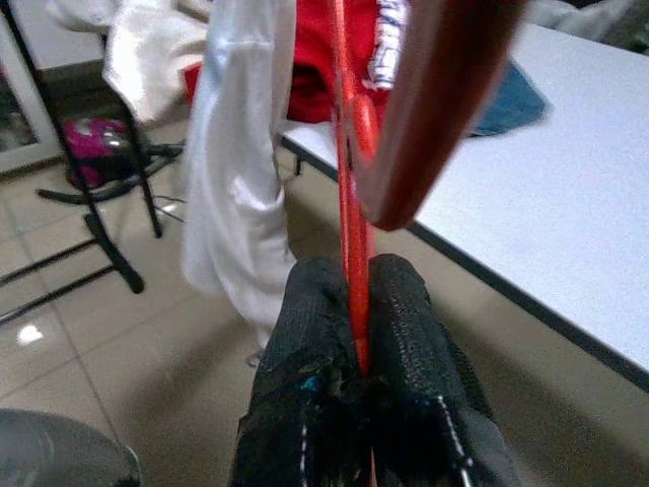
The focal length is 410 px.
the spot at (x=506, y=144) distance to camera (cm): 42.1
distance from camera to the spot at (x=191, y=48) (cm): 50.3
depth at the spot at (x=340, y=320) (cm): 6.8
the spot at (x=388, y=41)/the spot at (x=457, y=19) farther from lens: spot at (x=388, y=41)
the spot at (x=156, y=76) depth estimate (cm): 50.5
